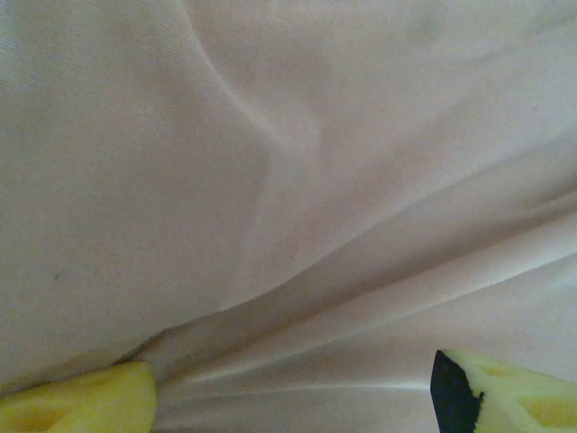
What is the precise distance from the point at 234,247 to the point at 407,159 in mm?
55

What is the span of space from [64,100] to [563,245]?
16.1cm

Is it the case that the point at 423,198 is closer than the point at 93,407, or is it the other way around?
the point at 93,407

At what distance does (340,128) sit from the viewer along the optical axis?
0.106 metres

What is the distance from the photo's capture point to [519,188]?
0.434 ft

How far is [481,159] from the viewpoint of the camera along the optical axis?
4.92 inches

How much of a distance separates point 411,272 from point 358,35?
68mm

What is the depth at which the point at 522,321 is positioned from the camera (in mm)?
141

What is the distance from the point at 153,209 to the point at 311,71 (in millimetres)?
51

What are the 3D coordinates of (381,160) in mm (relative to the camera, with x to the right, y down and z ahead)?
(26, -15, 112)

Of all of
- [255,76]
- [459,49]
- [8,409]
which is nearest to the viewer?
[8,409]

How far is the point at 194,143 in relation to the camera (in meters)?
0.093

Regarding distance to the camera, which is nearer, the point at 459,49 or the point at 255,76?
the point at 255,76

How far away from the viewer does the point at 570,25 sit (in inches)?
5.20

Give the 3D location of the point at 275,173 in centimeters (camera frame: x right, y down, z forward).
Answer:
(-0.3, -1.1, 10.1)

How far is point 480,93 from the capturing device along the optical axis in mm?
122

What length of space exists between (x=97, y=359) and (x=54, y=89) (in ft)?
0.196

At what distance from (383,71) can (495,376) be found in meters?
0.078

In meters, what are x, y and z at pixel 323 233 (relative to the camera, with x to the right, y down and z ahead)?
(0.009, 0.005, 0.108)

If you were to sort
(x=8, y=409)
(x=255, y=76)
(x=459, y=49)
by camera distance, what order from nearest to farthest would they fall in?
(x=8, y=409) < (x=255, y=76) < (x=459, y=49)

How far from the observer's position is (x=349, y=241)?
0.111 m

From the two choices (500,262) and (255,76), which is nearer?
(255,76)

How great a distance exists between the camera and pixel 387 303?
11.8 centimetres
